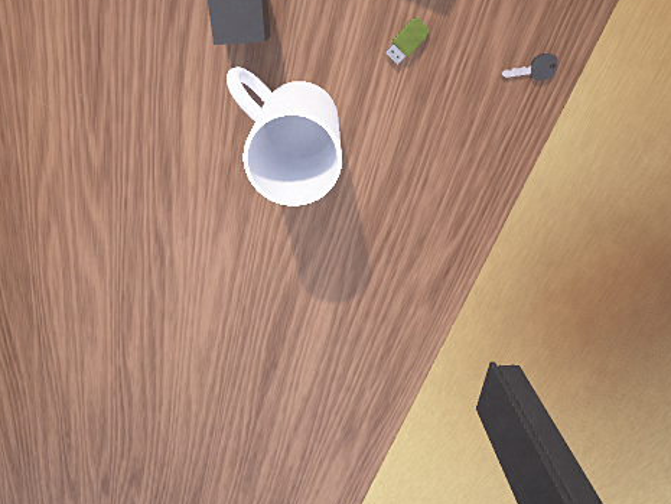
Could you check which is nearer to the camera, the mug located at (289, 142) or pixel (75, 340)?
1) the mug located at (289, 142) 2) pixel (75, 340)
1) the mug located at (289, 142)
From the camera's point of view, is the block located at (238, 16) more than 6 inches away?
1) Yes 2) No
1) Yes
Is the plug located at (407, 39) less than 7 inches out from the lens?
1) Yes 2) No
2) No
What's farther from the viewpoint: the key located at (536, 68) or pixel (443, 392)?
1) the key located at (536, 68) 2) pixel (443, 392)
2) pixel (443, 392)
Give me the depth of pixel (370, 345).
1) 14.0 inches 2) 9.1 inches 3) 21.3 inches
3) 21.3 inches
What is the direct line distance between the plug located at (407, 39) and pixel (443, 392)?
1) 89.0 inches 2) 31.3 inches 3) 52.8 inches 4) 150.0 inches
3) 52.8 inches
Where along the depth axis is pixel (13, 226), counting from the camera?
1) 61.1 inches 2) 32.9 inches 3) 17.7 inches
3) 17.7 inches
